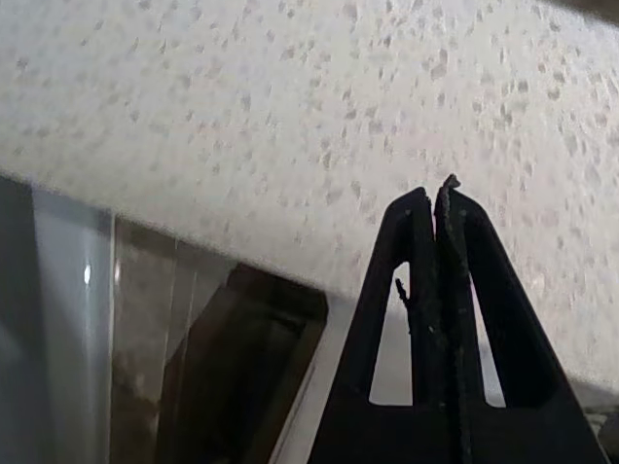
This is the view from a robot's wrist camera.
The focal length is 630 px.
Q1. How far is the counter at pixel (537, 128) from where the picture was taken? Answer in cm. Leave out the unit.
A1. 19.0

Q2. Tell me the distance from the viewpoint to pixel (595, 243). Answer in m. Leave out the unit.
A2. 0.204

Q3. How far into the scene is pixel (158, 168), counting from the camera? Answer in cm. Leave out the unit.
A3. 24.0

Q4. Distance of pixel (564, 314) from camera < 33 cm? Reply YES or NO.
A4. YES

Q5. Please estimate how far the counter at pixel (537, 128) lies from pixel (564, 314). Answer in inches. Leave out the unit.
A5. 2.8

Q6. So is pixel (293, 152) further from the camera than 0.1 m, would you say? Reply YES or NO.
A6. YES

